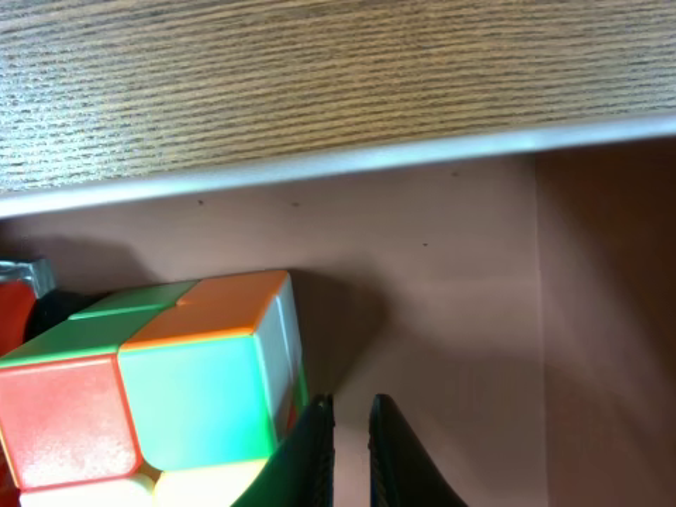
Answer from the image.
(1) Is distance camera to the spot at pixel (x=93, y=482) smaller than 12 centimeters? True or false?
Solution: true
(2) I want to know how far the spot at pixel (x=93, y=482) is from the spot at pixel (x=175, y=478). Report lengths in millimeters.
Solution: roughly 15 millimeters
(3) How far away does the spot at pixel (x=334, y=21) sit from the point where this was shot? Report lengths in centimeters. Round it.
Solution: I'd estimate 12 centimeters.
